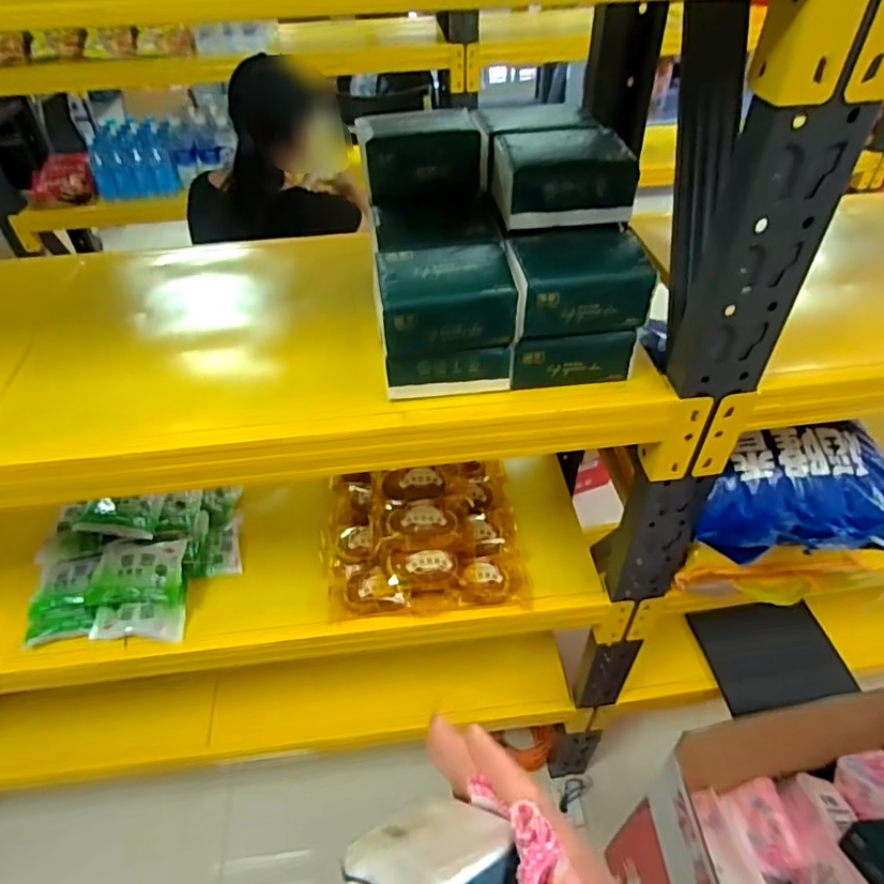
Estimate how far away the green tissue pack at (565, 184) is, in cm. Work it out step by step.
Endpoints: (491, 178), (639, 178)
True size ~ 14.2 cm
Apparent size = 639 - 491 = 148 px
Focal length ~ 600 px
Depth = focal length * true size / apparent size = 600 * 14.2 / 148 = 57.6 cm
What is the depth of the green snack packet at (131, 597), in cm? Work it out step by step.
Endpoints: (137, 543), (137, 638)
True size ~ 13.1 cm
Apparent size = 638 - 543 = 95 px
Depth = focal length * true size / apparent size = 600 * 13.1 / 95 = 82.7 cm
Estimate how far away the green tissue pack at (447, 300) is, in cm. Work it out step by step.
Endpoints: (378, 299), (517, 299)
True size ~ 12.6 cm
Apparent size = 517 - 378 = 139 px
Depth = focal length * true size / apparent size = 600 * 12.6 / 139 = 54.4 cm
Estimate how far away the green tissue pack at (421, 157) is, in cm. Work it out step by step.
Endpoints: (361, 154), (487, 154)
True size ~ 13.3 cm
Apparent size = 487 - 361 = 126 px
Depth = focal length * true size / apparent size = 600 * 13.3 / 126 = 63.3 cm
